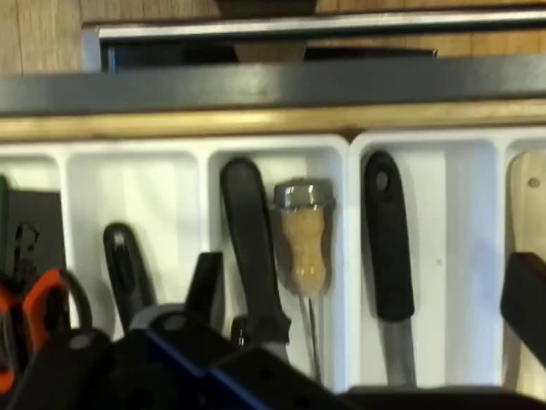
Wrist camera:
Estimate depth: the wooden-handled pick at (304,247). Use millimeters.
349 millimeters
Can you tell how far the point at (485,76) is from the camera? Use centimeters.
30.5 centimeters
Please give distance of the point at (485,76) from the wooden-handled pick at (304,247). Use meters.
0.152 meters
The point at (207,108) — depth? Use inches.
12.5 inches
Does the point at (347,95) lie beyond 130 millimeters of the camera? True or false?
True
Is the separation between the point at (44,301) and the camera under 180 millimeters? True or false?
False
